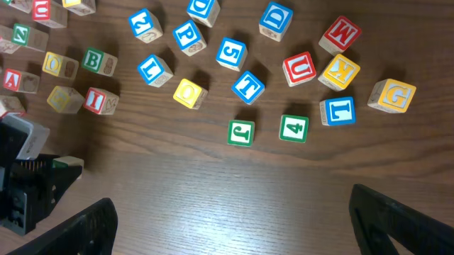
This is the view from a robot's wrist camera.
Query: What's the distance to the wooden cube at (65, 99) from the camera position? [millimetres] Number only.
Result: 330
Query: Estimate depth: the yellow cube at (339, 74). [millimetres] Number only.
Result: 260
Query: Could you tell me whether the green-lettered block at (242, 127) would fit into a gap 70 millimeters wide?
Result: Yep.
